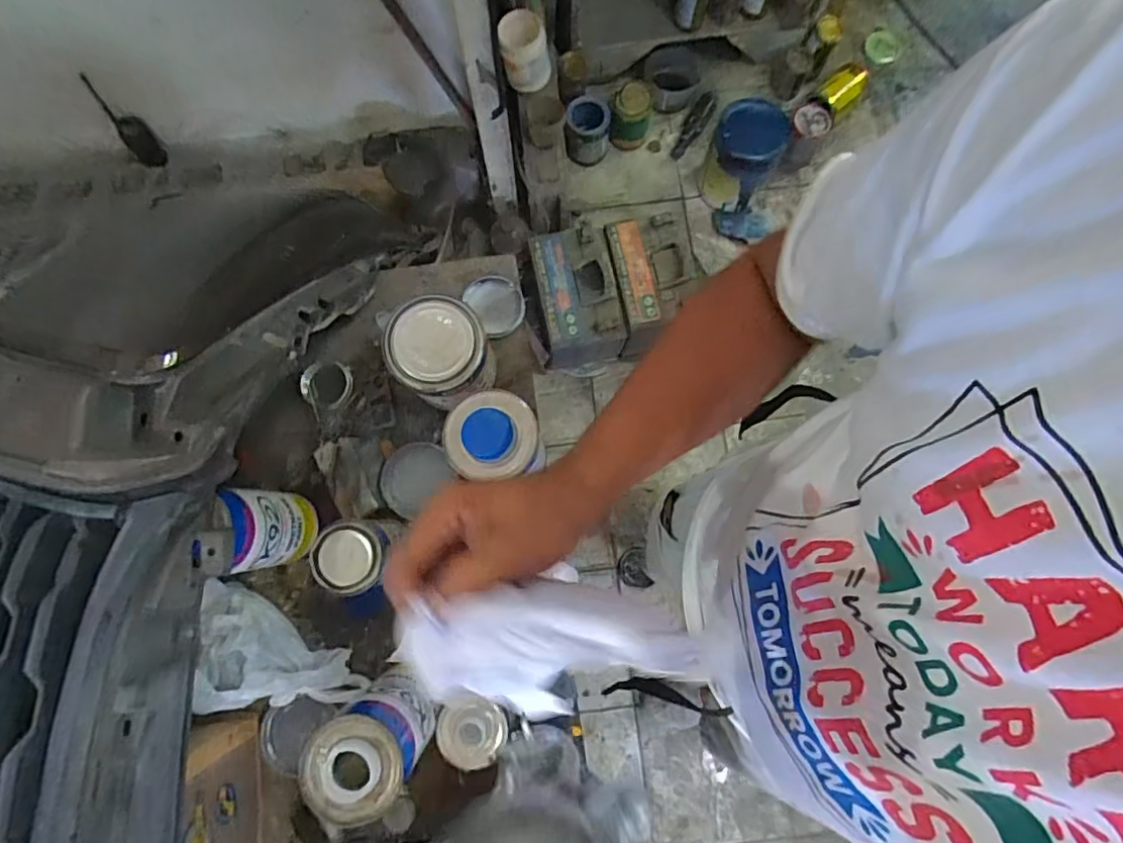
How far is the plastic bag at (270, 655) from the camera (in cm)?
64.1
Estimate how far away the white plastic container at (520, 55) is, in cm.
126.4
